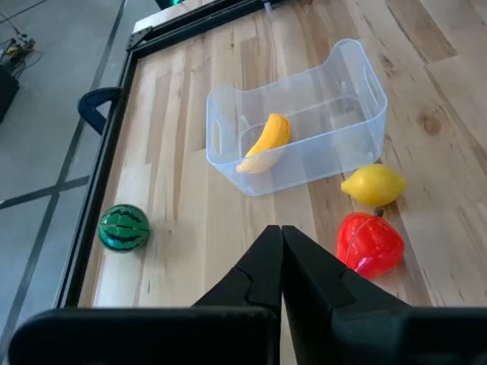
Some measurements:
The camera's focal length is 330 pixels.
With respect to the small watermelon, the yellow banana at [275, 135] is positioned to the right in the frame.
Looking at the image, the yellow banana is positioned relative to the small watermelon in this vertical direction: up.
